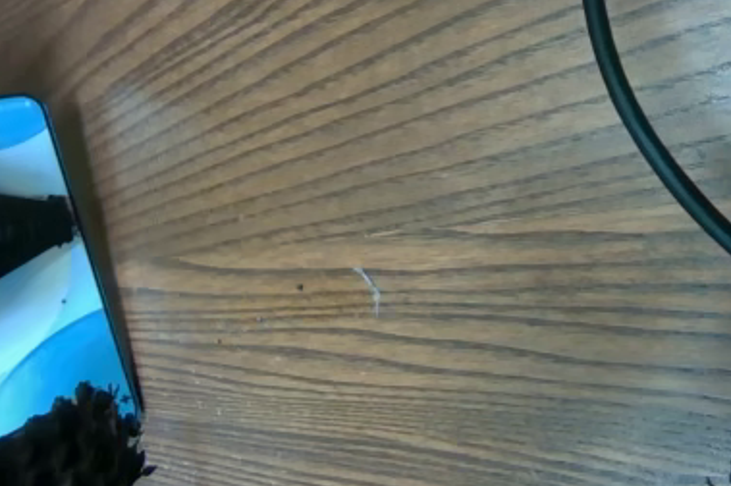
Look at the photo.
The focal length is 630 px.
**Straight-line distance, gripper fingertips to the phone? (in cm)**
24.5 centimeters.

